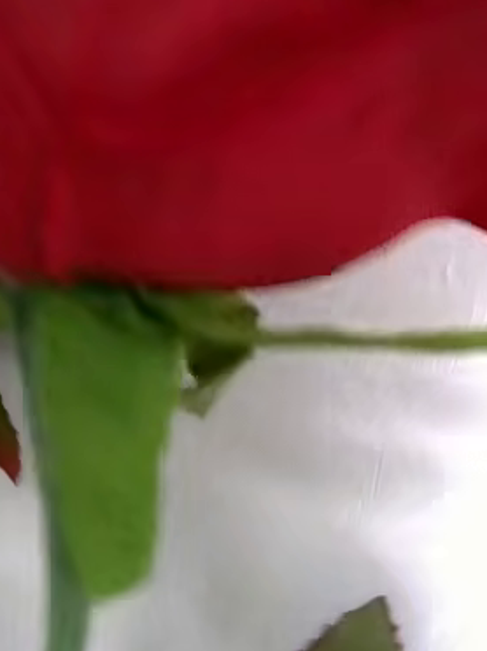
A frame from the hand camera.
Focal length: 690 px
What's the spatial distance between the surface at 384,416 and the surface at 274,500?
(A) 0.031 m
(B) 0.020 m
(B)
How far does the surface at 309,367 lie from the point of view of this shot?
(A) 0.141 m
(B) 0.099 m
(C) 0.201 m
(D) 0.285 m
(B)
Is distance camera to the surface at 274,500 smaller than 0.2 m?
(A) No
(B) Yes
(B)
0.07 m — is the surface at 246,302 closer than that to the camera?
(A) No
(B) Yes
(A)
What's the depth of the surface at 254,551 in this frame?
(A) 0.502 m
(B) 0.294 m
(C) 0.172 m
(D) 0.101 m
(D)
